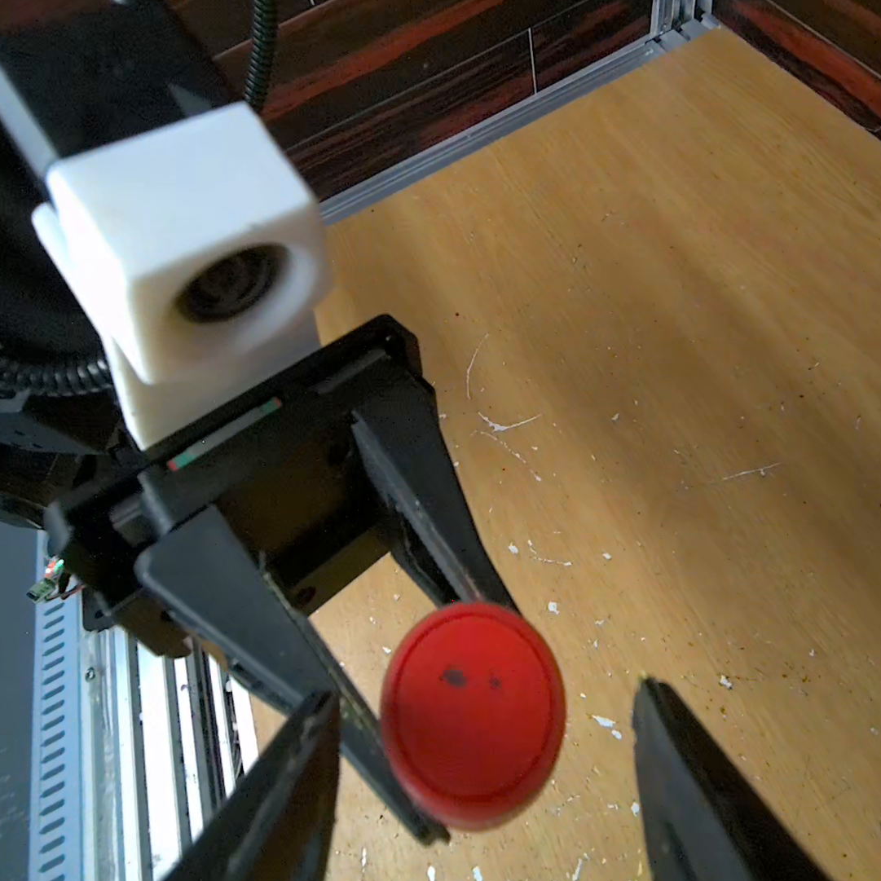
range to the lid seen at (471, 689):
9.8 centimetres.
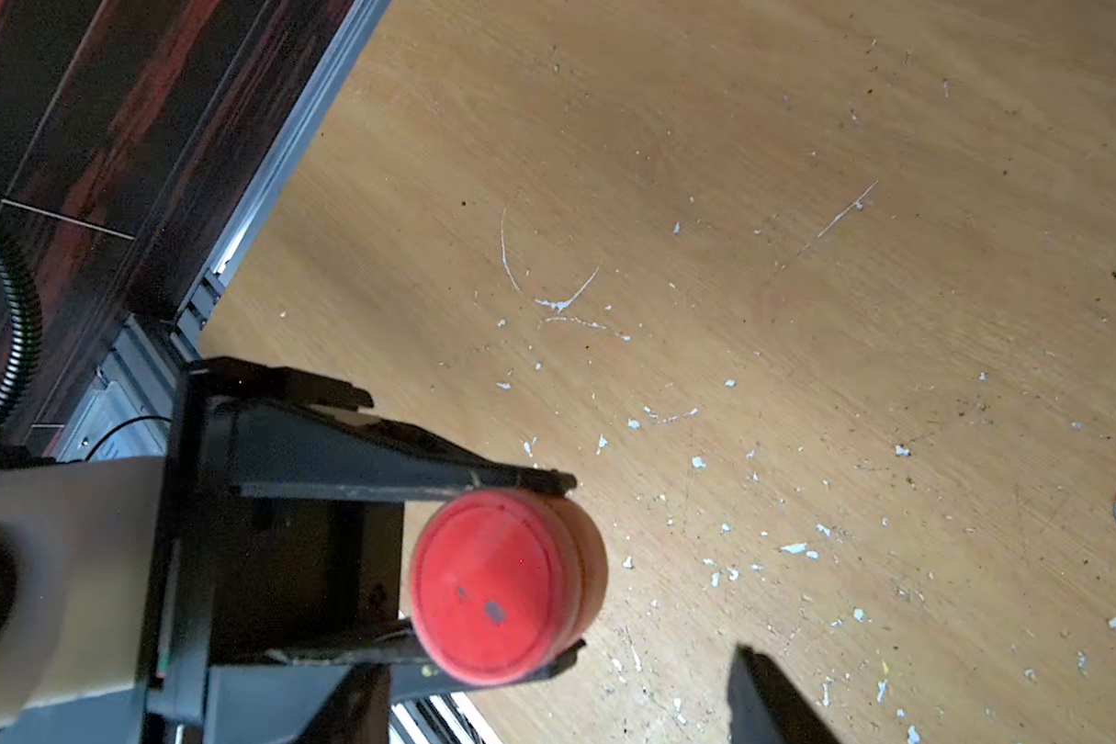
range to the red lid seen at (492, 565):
11.6 centimetres.
